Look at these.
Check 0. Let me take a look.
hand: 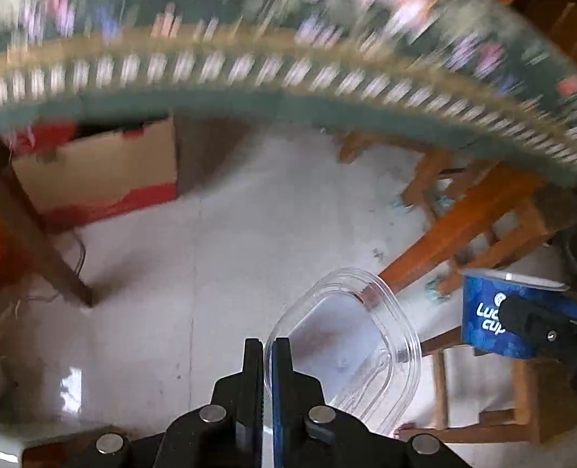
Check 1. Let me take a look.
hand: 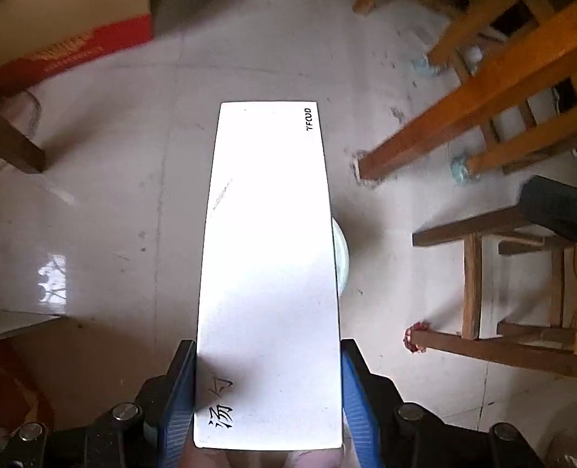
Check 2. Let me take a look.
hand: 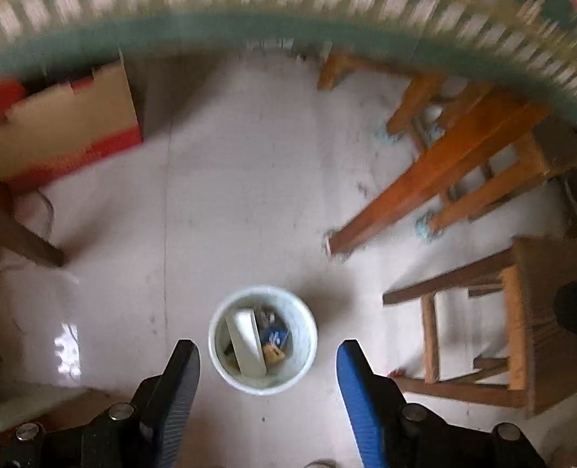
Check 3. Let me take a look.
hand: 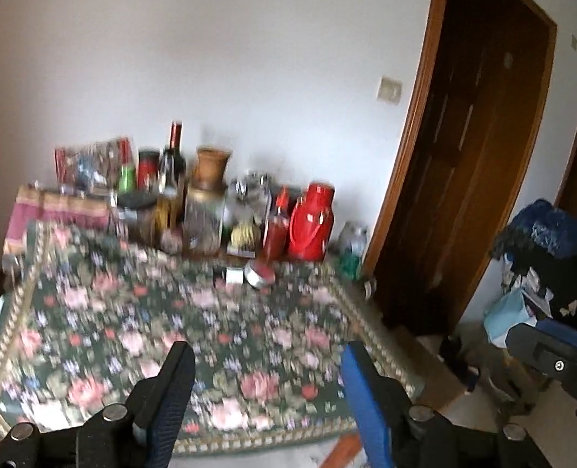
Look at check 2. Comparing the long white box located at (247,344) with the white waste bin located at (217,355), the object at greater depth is the long white box.
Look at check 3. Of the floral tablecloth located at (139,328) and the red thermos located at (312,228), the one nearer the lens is the floral tablecloth.
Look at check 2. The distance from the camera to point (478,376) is 602 mm.
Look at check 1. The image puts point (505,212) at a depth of 422 mm.
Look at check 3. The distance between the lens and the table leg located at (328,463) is 692 mm.
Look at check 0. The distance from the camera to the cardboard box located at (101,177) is 657 mm.
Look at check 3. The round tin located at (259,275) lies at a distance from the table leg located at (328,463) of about 521 mm.
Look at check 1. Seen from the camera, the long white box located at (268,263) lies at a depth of 116 mm.
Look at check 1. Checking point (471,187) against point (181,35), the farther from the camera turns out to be point (471,187).
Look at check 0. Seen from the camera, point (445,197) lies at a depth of 1054 mm.
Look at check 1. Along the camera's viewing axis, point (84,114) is 546 mm out.
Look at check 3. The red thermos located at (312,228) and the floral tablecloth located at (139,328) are 454 mm apart.
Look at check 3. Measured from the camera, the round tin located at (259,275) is 681 mm away.
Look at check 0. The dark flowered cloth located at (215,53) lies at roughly 173 mm from the camera.
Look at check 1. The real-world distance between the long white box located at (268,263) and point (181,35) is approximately 719 mm.
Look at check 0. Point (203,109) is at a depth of 210 mm.
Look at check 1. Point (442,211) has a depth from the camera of 710 mm.
